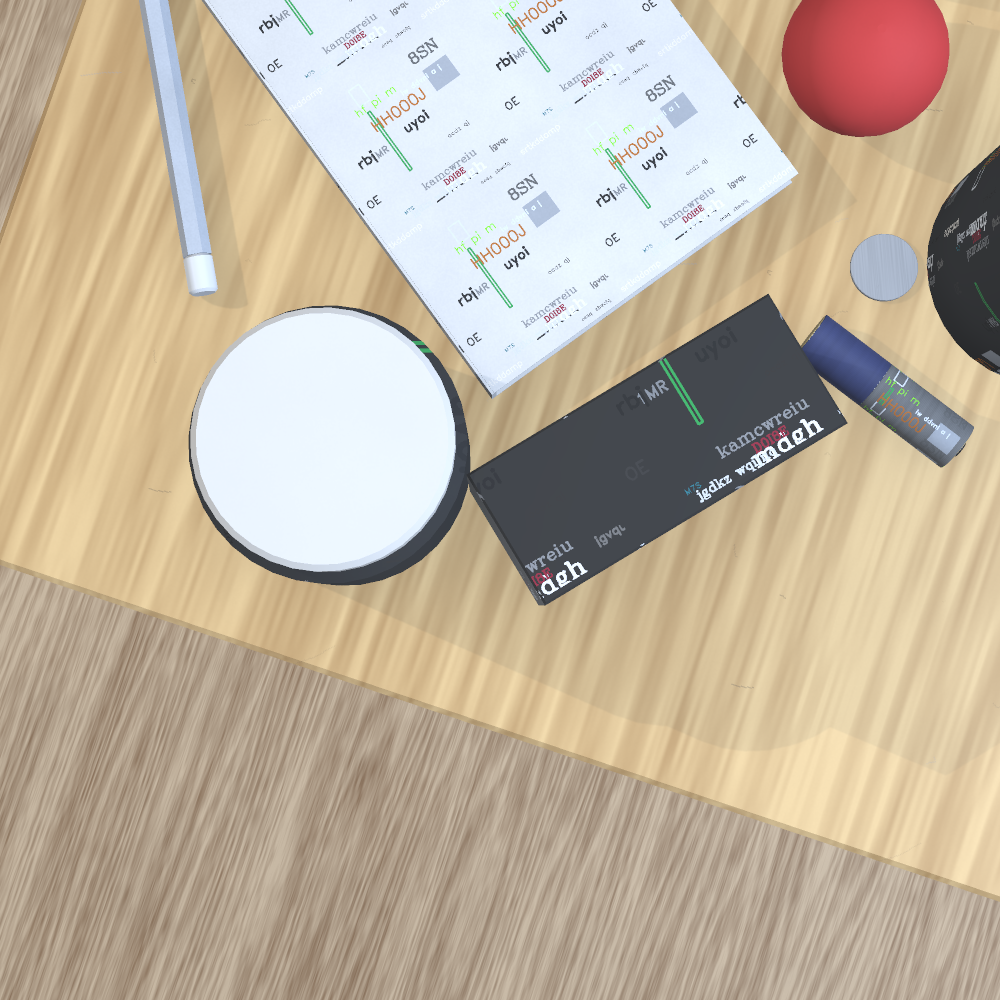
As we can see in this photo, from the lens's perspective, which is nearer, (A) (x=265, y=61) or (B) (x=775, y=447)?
(B) (x=775, y=447)

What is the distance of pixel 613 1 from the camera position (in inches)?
26.18

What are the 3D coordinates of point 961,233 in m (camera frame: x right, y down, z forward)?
(0.151, -0.087, 0.620)

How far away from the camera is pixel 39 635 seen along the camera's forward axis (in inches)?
51.34

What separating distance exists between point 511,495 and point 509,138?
0.494 feet

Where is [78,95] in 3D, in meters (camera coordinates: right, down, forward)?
(-0.151, -0.145, 0.678)

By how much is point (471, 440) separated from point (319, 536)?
0.114 m

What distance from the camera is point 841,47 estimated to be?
0.626m

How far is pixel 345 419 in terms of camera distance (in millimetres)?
574

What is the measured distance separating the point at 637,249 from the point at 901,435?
0.113 meters

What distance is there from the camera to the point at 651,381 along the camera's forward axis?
0.581 m

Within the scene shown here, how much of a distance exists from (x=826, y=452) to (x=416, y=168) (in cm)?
17.6

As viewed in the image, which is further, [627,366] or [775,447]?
[627,366]

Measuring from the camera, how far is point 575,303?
2.163 feet

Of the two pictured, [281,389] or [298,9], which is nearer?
[281,389]

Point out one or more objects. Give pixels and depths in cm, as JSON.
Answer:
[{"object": "box", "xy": [654, 450], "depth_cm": 58.0}, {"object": "coin", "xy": [883, 267], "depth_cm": 67.3}]

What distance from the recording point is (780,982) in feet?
4.239

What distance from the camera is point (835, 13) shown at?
62.8 cm
